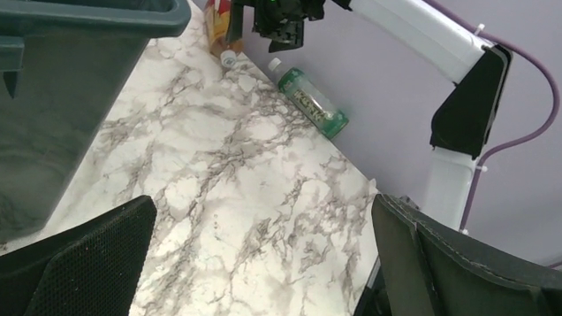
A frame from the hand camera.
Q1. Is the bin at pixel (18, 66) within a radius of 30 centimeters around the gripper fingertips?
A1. yes

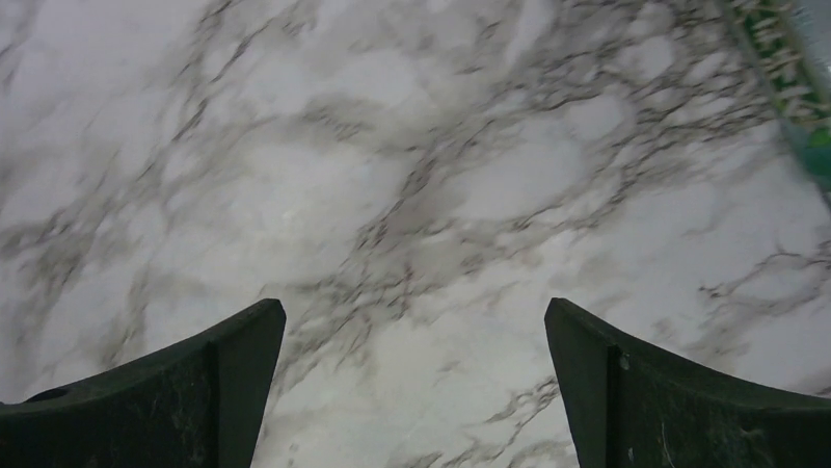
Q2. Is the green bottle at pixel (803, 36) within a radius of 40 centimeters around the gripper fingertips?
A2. yes

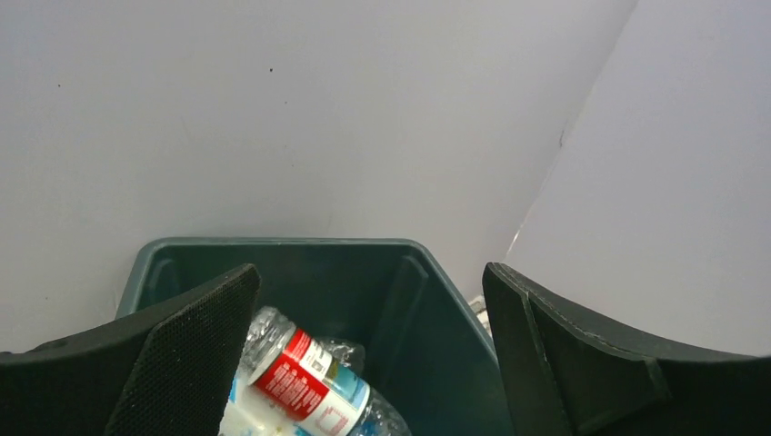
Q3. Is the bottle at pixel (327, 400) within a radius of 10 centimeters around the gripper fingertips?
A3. no

